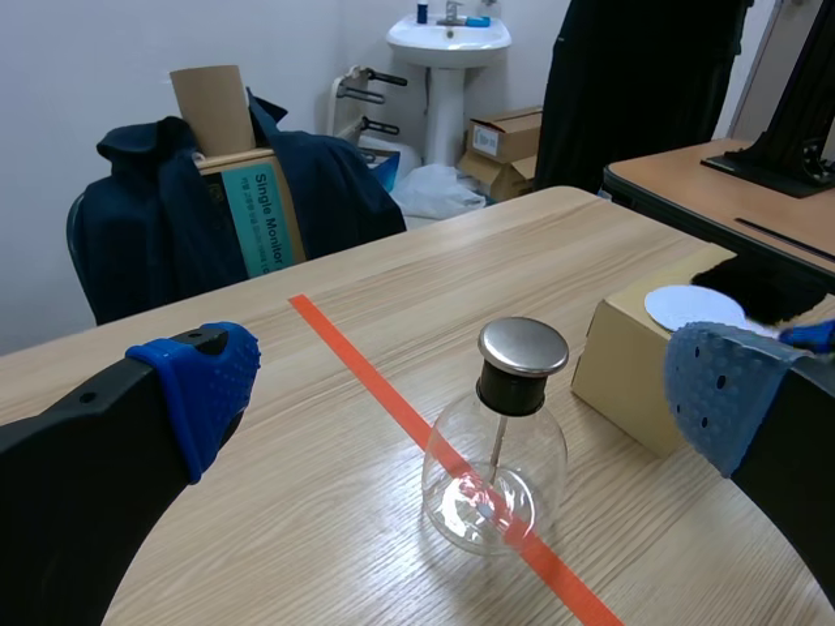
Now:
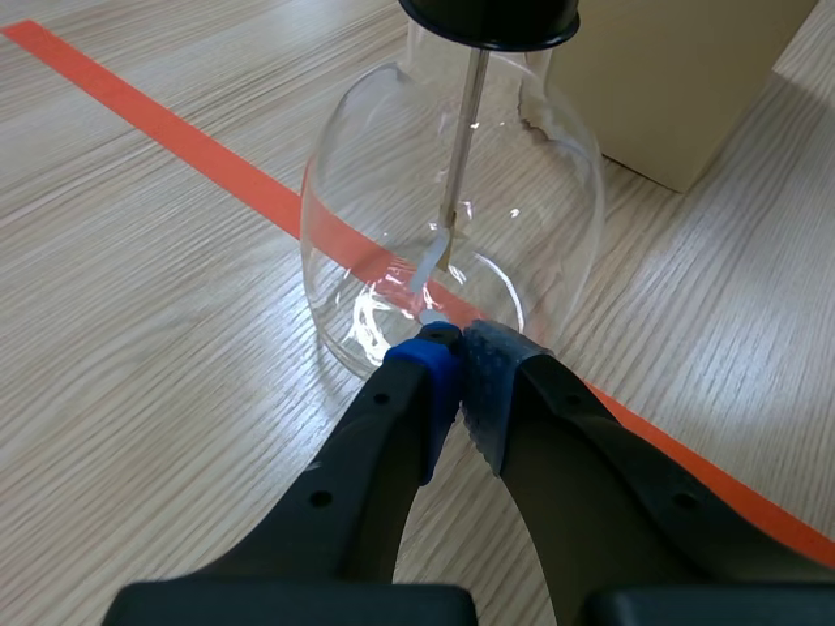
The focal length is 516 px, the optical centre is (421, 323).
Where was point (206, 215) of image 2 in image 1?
[377, 426]
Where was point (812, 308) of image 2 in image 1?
[730, 551]
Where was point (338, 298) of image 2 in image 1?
[436, 487]
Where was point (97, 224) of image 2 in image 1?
[323, 422]
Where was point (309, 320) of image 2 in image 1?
[420, 496]
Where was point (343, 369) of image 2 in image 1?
[432, 527]
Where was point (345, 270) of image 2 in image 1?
[444, 471]
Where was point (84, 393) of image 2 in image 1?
[308, 510]
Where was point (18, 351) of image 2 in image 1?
[282, 483]
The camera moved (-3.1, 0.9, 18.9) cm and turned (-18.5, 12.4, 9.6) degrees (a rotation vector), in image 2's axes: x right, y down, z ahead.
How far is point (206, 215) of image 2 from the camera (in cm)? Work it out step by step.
Same point in image 1: (377, 426)
Lens distortion: small
Corrected for the turn = (377, 426) rotated by (18.5, -12.4, -9.6) degrees = (266, 274)
Parallax in x = 266 - 206 = 60 px
Pixels from centre = 266 - 421 = -155 px
Depth = (focal length · move right - pixels from centre · move ahead) / parallax = (516 · (-3.1) - (-155) · 18.9) / 60 = (-1599.6 - (-2929.5)) / 60 = 1329.9 / 60 = 22.2 cm
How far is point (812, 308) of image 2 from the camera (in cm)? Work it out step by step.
Same point in image 1: (730, 551)
Lens distortion: small
Corrected for the turn = (730, 551) rotated by (18.5, -12.4, -9.6) degrees = (594, 323)
Parallax in x = 594 - 812 = -218 px
Pixels from centre = 594 - 421 = 173 px
Depth = (focal length · move right - pixels from centre · move ahead) / parallax = (516 · (-3.1) - 173 · 18.9) / (-218) = (-1599.6 - 3269.7) / (-218) = -4869.3 / (-218) = 22.3 cm
